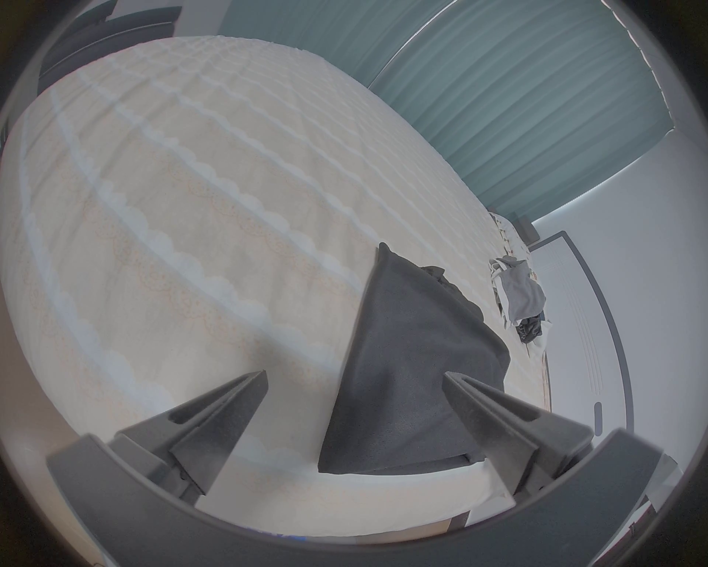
distance from camera to the spot at <408, 390>?
a: 0.151 m
b: 0.638 m
c: 0.311 m
d: 0.074 m
a
In three-dimensional space, how far apart are the spot at <408, 390> and the spot at <258, 413>?
a: 0.083 m
b: 0.120 m
b
From the viewpoint of this shot, is the spot at <382, 133> under 0.3 m away?
a: No
b: Yes
a
How far are the spot at <451, 428> and the spot at <458, 316> from each other?
a: 0.228 m
b: 0.140 m
b
